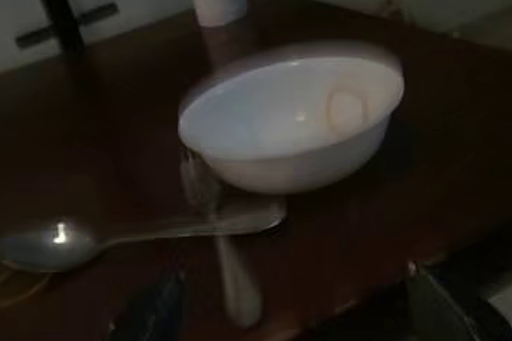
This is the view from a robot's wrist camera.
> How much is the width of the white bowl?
That'd be about 0.130 m.
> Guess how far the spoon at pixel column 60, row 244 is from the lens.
The camera is 0.367 m from the spoon at pixel column 60, row 244.
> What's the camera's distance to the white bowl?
I'd estimate 0.408 m.
